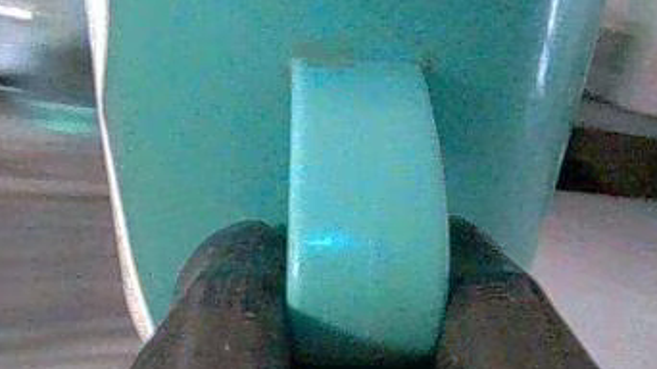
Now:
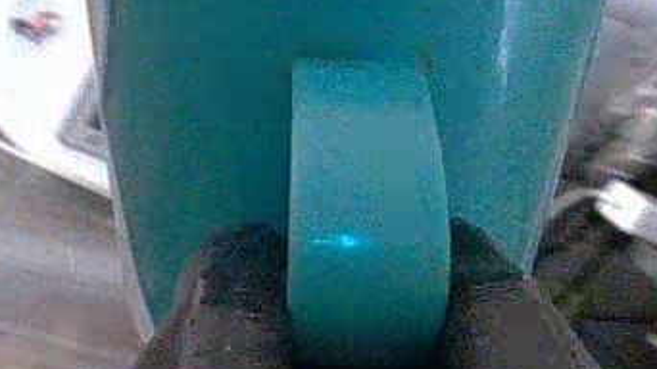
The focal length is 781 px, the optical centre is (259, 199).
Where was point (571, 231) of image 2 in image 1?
hidden
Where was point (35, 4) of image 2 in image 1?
out of view
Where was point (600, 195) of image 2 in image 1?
out of view
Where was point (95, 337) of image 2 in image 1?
out of view
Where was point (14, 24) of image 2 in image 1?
out of view
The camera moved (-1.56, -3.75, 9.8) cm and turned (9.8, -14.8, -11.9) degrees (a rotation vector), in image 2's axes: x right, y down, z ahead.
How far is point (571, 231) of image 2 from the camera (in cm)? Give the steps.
In image 1: hidden, so can't triangulate
Estimated depth ≈ 70.8 cm
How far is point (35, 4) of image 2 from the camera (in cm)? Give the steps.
In image 1: out of view, so can't triangulate
Estimated depth ≈ 52.9 cm
